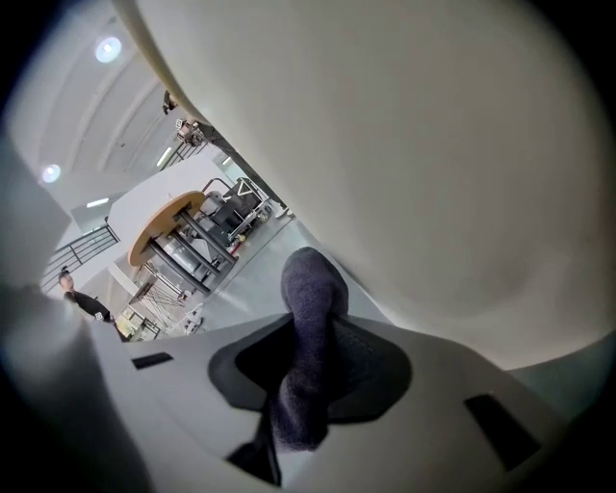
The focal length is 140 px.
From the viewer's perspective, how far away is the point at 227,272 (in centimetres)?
123.6

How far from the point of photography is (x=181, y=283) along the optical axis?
1.91m

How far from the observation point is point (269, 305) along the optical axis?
1.503 feet

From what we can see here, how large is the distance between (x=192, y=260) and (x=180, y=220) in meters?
0.96

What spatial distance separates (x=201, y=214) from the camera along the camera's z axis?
1.70m

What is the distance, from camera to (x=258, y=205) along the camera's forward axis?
98.54 inches

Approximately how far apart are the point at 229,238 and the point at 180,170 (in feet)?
8.83

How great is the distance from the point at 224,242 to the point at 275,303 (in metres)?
1.76

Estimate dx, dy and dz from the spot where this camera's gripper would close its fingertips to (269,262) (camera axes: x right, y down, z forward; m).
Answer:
(-0.206, 0.057, 0.644)

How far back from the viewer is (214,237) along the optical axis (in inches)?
70.37

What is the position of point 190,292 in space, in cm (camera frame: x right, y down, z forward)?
(-202.9, 86.3, 199.6)

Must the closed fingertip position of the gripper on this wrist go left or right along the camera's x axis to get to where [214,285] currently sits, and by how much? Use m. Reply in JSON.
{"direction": "left", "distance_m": 0.928}

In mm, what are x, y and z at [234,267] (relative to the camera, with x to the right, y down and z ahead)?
(-686, 234, 1237)

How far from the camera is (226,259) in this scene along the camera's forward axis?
1347 millimetres

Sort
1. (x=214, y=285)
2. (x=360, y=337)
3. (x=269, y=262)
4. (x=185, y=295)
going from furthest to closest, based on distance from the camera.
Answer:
1. (x=185, y=295)
2. (x=214, y=285)
3. (x=269, y=262)
4. (x=360, y=337)

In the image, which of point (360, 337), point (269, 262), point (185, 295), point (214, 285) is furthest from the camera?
point (185, 295)

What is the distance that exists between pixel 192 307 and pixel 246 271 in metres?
1.16

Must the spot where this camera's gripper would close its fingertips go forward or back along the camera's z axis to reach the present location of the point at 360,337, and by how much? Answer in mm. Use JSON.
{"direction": "back", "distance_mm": 37}

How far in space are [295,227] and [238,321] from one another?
590 mm

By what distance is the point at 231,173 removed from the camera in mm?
4722

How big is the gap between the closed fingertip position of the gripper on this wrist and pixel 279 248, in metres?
0.71

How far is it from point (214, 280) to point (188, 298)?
124.5 centimetres

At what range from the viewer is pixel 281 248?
0.78m

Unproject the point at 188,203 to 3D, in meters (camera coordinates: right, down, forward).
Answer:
(-1.117, -0.352, 1.092)

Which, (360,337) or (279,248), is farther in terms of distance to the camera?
(279,248)
